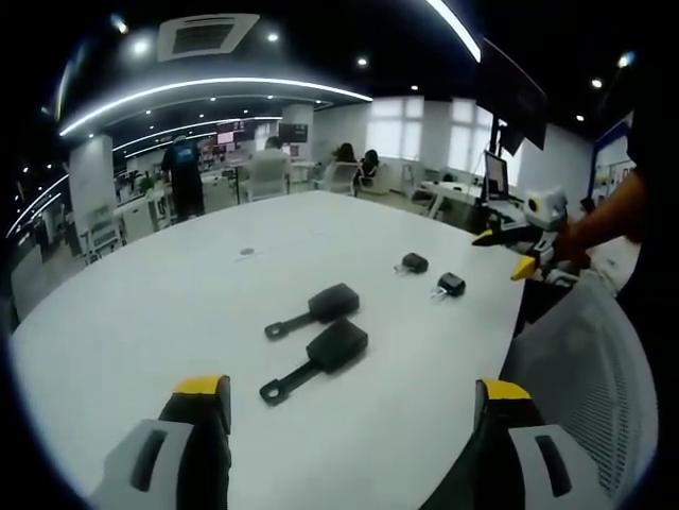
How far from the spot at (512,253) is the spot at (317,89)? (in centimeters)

approx. 588.6 cm

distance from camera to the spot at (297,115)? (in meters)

approx. 5.177 m

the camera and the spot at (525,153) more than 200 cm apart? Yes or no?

yes

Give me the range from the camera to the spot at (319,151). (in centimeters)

approx. 586.5 cm

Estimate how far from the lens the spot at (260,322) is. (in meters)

approx. 0.331 m

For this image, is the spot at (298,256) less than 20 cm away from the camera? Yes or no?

no

